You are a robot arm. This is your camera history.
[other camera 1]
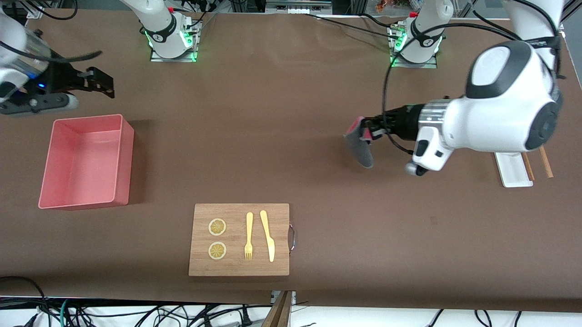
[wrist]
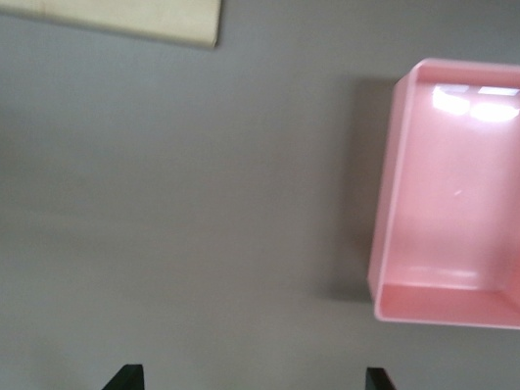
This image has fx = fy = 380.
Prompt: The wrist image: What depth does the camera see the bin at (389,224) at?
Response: around 47.7cm

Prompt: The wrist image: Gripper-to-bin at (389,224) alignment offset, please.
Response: 14.7cm to the right; 3.8cm up

